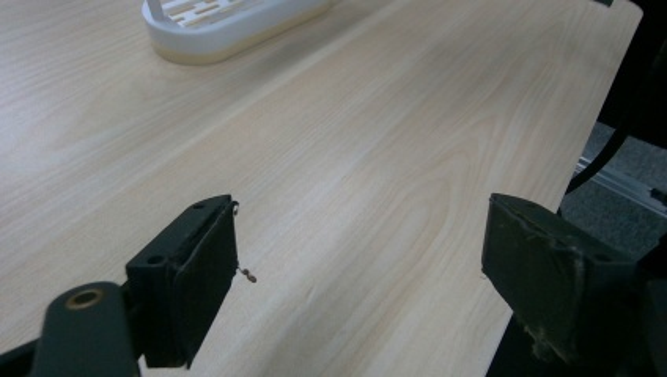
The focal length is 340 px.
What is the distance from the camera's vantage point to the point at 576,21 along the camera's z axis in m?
0.345

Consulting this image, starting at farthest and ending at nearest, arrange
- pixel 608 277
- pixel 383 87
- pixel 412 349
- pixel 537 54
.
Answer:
pixel 537 54 > pixel 383 87 > pixel 412 349 > pixel 608 277

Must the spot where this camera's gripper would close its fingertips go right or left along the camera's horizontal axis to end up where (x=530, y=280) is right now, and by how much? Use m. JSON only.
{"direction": "right", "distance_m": 0.034}

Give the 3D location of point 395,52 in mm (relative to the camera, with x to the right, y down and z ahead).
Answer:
(51, -111, 278)

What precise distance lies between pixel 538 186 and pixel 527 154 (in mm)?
26

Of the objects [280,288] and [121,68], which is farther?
[121,68]

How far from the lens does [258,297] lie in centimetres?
15.3

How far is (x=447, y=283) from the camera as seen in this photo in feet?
0.552

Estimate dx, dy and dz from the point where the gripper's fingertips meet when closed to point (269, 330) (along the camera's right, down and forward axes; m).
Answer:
(-0.037, 0.053, 0.032)

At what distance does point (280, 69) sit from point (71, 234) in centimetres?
16.5

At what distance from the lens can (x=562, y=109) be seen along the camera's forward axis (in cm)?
26.0

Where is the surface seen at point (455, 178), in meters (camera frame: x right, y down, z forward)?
(0.074, -0.006, 0.207)

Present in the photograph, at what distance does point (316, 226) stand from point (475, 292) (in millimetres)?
85

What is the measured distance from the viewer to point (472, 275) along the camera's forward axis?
0.565 ft

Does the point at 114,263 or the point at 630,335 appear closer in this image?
the point at 630,335

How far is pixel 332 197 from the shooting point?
190 mm

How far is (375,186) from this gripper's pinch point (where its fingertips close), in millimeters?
85

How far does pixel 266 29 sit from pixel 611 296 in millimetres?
265

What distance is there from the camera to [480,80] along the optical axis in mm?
268

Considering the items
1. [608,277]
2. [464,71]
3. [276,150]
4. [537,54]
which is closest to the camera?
[608,277]

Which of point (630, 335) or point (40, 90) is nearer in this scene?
point (630, 335)

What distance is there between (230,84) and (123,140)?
0.077 meters

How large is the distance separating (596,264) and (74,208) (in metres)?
0.206

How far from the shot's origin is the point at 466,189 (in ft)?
0.668

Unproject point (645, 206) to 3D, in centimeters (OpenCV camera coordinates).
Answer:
(97.7, 5.6, 106.0)

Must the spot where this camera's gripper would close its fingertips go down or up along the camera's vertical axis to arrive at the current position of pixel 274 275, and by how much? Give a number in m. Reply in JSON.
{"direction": "down", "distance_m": 0.033}

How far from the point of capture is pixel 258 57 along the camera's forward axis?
0.838 feet
